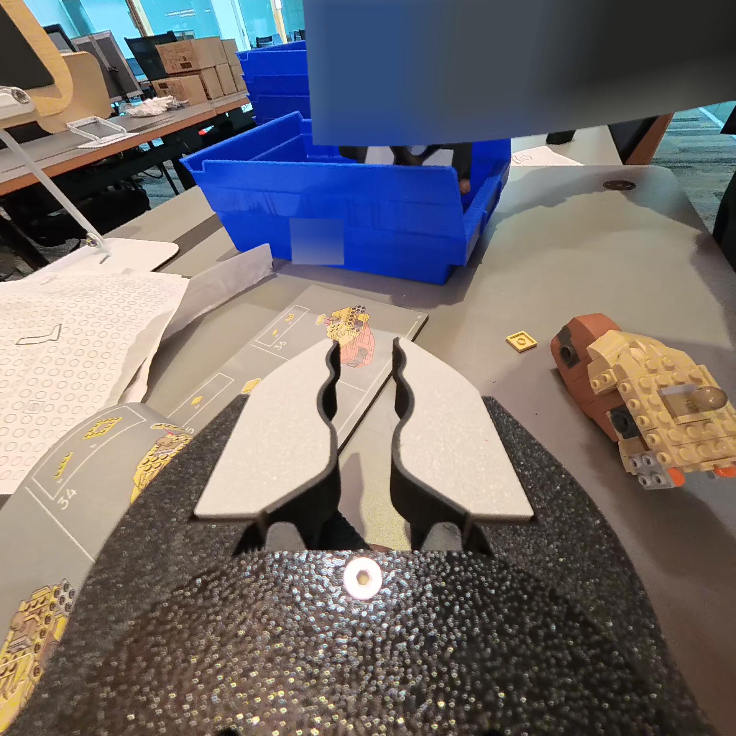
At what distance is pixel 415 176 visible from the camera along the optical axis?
0.737ft

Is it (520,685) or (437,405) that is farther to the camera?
(437,405)

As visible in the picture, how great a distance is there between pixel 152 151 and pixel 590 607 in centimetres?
219.0

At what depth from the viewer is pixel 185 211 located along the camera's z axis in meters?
0.504

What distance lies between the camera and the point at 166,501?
2.52 inches

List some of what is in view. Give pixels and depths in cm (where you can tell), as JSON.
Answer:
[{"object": "blue bin", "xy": [358, 199], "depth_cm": 25.9}, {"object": "open instruction booklet", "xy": [303, 346]}, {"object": "loose tan tile", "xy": [521, 341], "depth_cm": 23.3}]

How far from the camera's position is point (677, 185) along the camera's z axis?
38.0 cm

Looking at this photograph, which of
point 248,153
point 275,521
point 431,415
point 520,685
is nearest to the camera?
point 520,685

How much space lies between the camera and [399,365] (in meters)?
0.112

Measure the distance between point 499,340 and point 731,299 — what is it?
188mm

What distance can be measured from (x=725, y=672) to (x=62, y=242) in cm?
247.9

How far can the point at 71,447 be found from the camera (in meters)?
0.167

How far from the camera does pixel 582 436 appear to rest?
183mm

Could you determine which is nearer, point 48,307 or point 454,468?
point 454,468

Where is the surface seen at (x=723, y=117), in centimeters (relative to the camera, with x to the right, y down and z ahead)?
(323.2, -228.0, 280.7)

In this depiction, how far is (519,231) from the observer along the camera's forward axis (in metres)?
0.348

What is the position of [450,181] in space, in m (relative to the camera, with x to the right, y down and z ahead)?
(0.058, -0.131, 0.217)

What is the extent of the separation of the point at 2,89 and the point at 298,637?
53.3 cm
